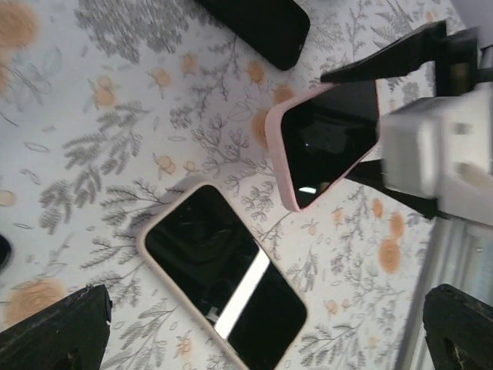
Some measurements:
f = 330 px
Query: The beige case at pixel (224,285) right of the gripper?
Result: No.
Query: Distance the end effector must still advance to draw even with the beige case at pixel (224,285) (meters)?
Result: 0.119 m.
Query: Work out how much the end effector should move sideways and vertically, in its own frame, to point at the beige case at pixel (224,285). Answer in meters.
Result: 0.029 m left, 0.100 m down.
